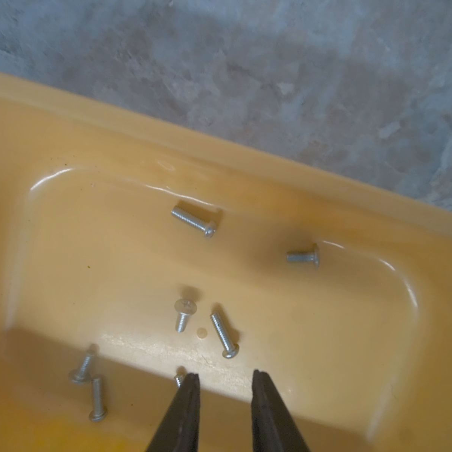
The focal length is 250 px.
(1) how far is the screw seen at (230,352) in front of gripper along the direction its pointing
Measure in centimeters. No need to be exact. Don't use digits.
Solution: four centimetres
(2) Check whether the end effector's approach axis comes within 1.6 centimetres of the screw seen at (230,352).
Solution: nope
